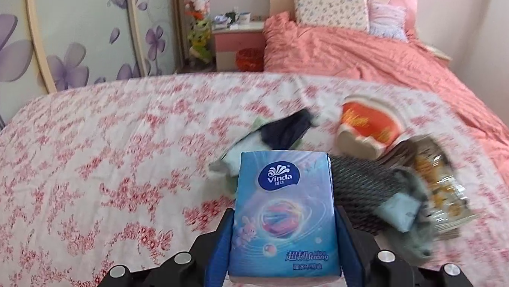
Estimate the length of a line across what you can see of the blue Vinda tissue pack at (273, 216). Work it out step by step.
Real size ≈ 4.8 cm
Edge pixels: (234, 214), (335, 221)
Size in pixels = √((335 - 234)² + (221 - 214)²) = 101 px
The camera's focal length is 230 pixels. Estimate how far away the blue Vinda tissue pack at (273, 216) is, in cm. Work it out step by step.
Depth = focal length · real size / size in pixels = 230 · 4.8 / 101 = 10.9 cm
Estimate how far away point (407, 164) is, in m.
0.256
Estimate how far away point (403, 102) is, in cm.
38.6
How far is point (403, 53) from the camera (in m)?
1.507
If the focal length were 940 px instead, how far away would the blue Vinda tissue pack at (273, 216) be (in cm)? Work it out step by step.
Depth = focal length · real size / size in pixels = 940 · 4.8 / 101 = 44.7 cm
